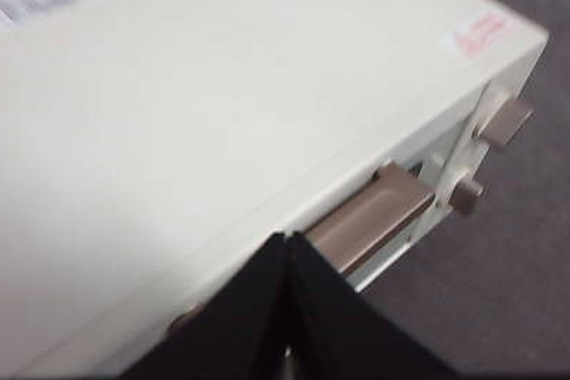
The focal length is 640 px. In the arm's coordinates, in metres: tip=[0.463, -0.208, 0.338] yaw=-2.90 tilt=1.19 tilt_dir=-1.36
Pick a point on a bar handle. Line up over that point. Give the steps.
Bar handle: at (369, 226)
Going straight down, the gripper lands: below the image
Offset right in the image ≈ 0.048 m
Offset up in the image ≈ 0.110 m
Image right, in the arm's axes = (cos(yaw), sin(yaw)) = (cos(-2.90), sin(-2.90)) = (-0.971, -0.239)
Image up, in the arm's axes = (-sin(yaw), cos(yaw)) = (0.239, -0.971)
Move = offset right × image right + offset up × image up = 0.048 × (-0.971, -0.239) + 0.110 × (0.239, -0.971) = (-0.020, -0.118) m
New position = tip + move = (0.463, -0.208) + (-0.020, -0.118) = (0.443, -0.326) m
Length of the move = √((-0.020)² + (-0.118)²) = 0.120 m
Already lined up (within 0.02 m)? 0.120 ≥ 0.02, so no
